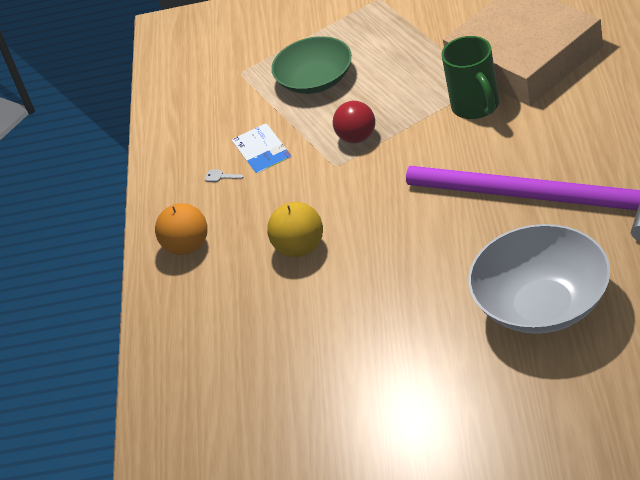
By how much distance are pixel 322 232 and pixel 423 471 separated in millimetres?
377

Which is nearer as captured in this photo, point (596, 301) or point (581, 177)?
point (596, 301)

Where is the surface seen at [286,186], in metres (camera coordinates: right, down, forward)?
(-0.044, -0.070, 2.018)

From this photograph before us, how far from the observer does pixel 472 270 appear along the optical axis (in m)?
1.78

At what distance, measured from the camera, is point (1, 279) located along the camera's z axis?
10.468ft

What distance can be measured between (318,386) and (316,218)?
9.17 inches

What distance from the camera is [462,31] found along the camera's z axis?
6.881 ft

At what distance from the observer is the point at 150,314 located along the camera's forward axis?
6.237 ft

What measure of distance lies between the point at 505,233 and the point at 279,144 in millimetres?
404

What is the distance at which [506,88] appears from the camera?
6.724 feet

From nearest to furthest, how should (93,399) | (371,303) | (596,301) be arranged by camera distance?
1. (596,301)
2. (371,303)
3. (93,399)

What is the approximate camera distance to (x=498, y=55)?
2.04 metres

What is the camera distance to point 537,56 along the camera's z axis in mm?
2028

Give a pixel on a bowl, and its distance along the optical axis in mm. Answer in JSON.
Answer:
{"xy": [539, 278], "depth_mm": 1808}

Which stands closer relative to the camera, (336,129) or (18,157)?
(336,129)

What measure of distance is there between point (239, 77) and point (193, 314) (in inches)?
17.95

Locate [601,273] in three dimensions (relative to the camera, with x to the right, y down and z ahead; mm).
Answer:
(321, 38, 1755)

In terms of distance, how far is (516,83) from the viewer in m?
2.02
